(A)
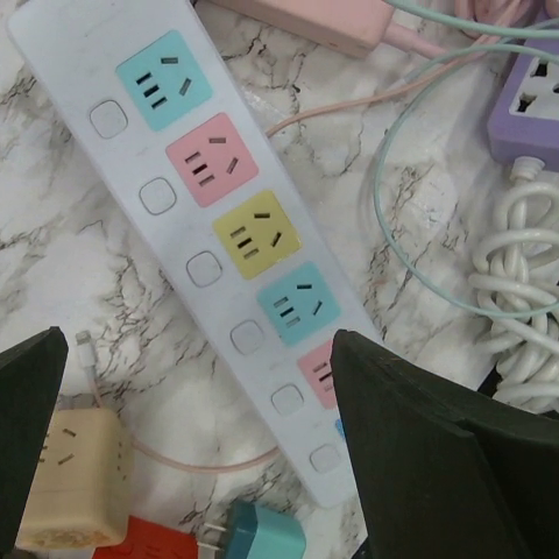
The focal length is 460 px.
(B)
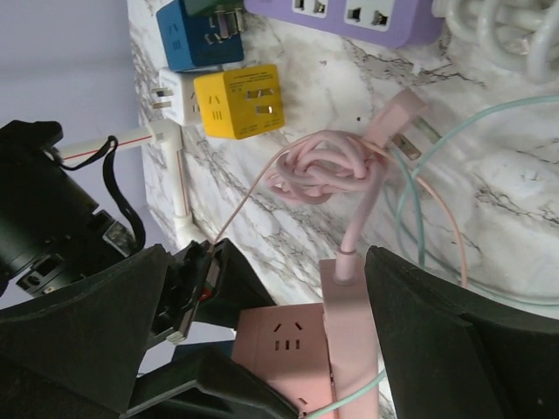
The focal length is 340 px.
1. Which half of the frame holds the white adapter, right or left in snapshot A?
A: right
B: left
B
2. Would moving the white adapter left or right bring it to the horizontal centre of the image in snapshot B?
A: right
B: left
A
